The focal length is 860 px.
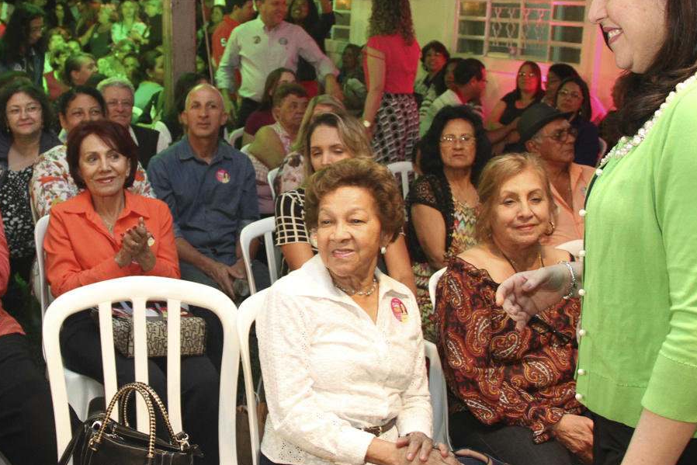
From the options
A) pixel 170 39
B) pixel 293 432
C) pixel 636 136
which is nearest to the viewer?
pixel 636 136

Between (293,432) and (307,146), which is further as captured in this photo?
(307,146)

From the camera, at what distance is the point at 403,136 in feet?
20.0

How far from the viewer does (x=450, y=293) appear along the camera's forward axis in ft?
8.43

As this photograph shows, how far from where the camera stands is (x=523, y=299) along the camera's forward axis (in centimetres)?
173

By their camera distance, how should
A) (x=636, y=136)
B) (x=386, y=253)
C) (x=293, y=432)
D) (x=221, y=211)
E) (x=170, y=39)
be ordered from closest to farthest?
(x=636, y=136) → (x=293, y=432) → (x=386, y=253) → (x=221, y=211) → (x=170, y=39)

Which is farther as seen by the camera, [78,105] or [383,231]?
[78,105]

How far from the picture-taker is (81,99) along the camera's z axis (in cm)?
411

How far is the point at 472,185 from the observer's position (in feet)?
12.3

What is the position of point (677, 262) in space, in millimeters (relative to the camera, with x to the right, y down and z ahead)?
(446, 41, 1201)

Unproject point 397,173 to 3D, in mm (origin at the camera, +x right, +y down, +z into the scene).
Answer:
(253, -312, 4537)

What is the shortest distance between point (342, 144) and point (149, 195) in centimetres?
87

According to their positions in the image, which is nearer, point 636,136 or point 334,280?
point 636,136

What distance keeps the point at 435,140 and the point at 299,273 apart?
152 centimetres

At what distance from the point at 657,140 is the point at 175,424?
175 centimetres

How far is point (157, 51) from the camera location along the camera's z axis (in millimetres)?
6362

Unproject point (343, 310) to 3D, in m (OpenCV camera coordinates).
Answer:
(-0.01, 0.21, 2.32)

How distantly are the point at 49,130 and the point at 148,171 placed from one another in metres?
0.54

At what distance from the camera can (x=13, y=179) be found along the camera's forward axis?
3.75m

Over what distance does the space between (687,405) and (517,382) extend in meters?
1.34

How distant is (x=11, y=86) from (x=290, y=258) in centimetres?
174

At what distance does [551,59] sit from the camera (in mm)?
8005

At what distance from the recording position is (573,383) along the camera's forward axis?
2541 mm
